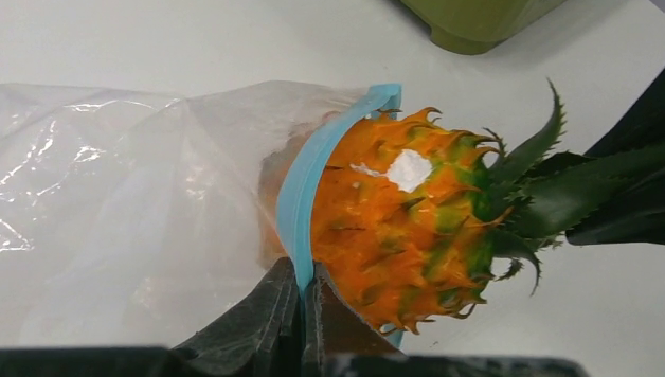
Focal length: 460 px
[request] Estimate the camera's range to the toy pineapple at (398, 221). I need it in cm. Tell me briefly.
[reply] Depth: 17.1 cm.
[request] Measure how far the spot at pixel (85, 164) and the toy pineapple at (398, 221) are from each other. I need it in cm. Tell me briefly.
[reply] Around 27.3 cm.
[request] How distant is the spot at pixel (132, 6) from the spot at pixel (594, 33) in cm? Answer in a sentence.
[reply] It's about 51.3 cm.
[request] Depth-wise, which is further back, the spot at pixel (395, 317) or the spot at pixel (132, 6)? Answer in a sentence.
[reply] That's the spot at pixel (132, 6).
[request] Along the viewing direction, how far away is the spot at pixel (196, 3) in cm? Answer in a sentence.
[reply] That's 46.4 cm.
